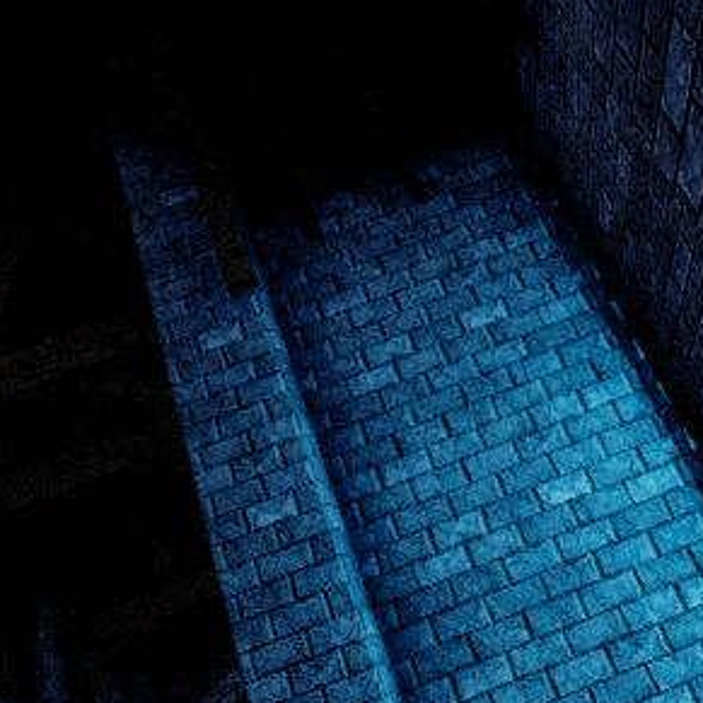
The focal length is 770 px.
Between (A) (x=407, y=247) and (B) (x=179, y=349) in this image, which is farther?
(A) (x=407, y=247)

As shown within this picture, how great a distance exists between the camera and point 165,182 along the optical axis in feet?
23.0

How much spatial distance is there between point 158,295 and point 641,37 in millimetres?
4321

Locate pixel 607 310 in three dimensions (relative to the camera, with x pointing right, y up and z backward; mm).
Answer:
(1924, 303, -5662)

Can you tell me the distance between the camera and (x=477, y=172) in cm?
670

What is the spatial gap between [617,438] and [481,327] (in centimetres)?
136

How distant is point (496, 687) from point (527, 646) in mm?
320

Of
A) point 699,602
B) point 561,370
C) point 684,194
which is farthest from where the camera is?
point 561,370

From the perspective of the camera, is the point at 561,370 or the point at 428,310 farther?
the point at 428,310

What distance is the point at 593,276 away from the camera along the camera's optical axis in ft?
19.2

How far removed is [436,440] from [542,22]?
289 cm

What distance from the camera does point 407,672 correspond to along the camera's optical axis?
4.61m

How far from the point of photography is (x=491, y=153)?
678 centimetres

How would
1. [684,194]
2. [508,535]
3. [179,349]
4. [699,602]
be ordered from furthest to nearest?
[179,349] > [508,535] > [699,602] > [684,194]

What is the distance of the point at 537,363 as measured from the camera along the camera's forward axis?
18.3 ft

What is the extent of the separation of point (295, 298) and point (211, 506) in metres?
1.91

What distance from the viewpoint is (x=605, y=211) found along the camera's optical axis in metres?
5.37

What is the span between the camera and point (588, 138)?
17.3ft

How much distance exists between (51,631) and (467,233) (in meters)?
8.97

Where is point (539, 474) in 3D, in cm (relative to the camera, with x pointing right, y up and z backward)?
(130, -84, -511)

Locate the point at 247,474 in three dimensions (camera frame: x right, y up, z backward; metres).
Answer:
(-0.67, -0.85, -5.33)

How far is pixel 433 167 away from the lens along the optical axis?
6.83 m

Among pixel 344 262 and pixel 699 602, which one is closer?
pixel 699 602
